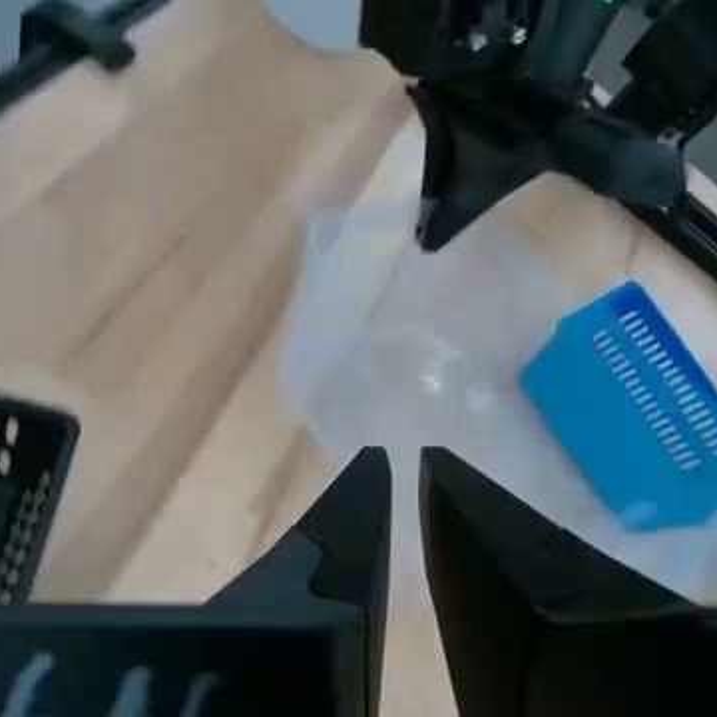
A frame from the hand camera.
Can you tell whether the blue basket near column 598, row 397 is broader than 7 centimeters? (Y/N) Y
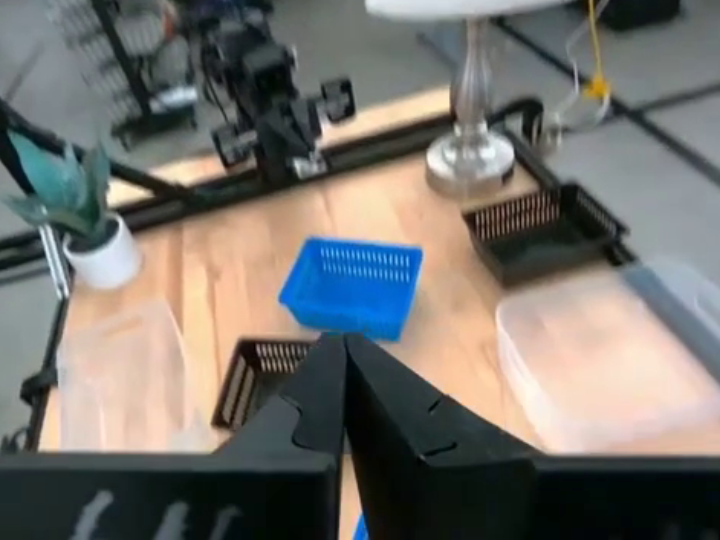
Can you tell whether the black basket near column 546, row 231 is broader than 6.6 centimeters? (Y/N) Y
